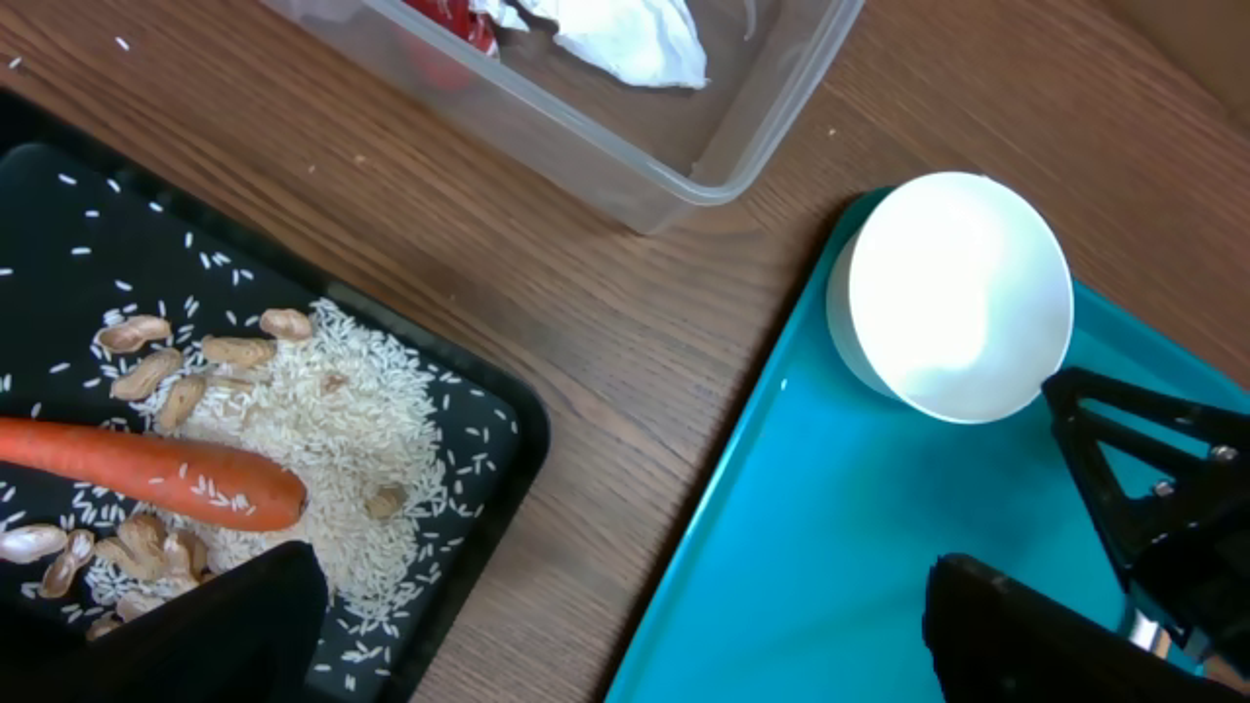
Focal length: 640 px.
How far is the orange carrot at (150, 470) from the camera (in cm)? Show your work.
Actual size ≈ 2.5 cm
Endpoints: (143, 501), (158, 439)
Apparent size = sqrt((158 - 143)^2 + (501 - 439)^2) = 64 px
Depth = focal length * actual size / apparent size = 640 * 2.5 / 64 = 25.0 cm
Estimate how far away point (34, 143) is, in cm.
26.8
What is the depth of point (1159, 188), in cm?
39.1
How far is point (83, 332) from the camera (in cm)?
26.7
